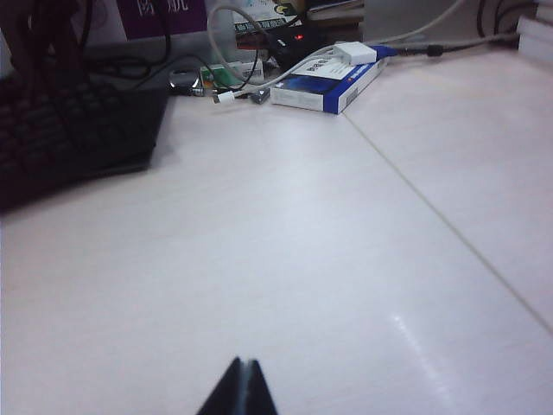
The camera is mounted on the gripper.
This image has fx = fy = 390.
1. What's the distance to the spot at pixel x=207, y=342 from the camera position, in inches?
Approximately 9.6 inches
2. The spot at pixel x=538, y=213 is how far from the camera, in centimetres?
Approximately 31.0 centimetres
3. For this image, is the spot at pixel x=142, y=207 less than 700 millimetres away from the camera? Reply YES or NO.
YES
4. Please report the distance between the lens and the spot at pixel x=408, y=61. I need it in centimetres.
Approximately 60.9 centimetres
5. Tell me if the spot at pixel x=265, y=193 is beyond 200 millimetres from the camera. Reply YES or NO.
YES
